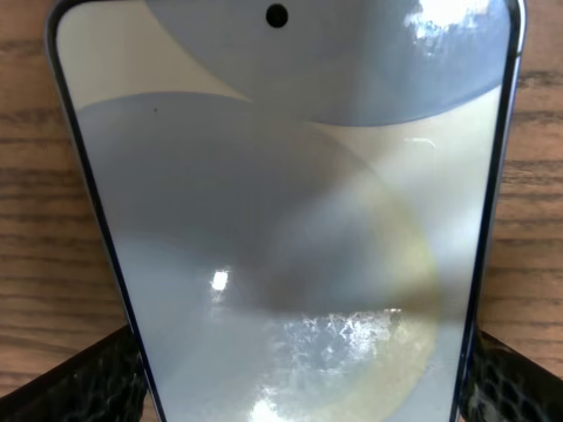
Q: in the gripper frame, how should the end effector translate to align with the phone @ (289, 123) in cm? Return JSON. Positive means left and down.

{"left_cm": 0.2, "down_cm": -5.8}

